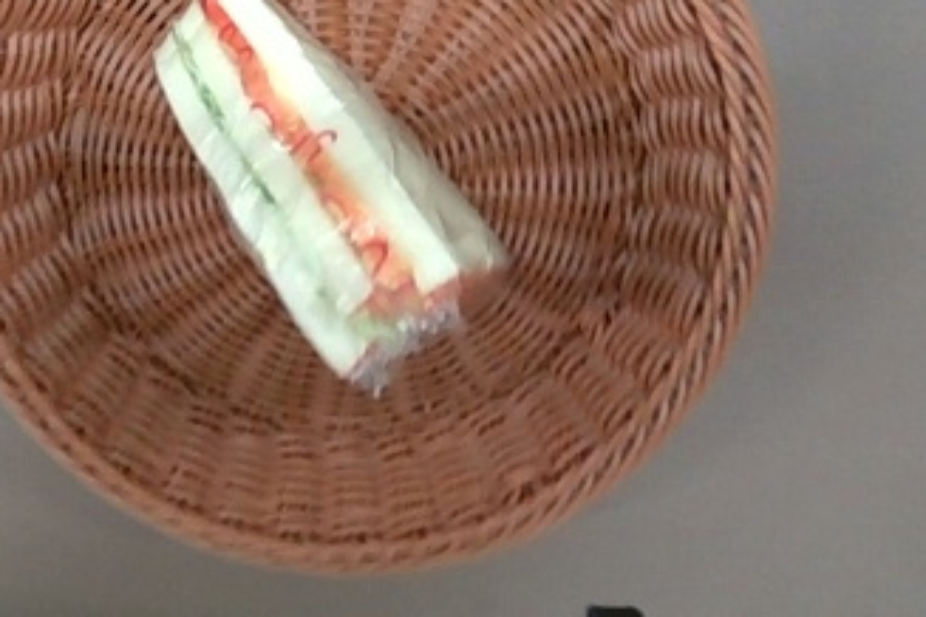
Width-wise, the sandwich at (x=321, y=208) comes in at 2.3 inches.
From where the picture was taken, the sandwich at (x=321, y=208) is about 12.8 inches away.
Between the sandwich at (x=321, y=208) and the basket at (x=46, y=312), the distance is 5.7 inches.
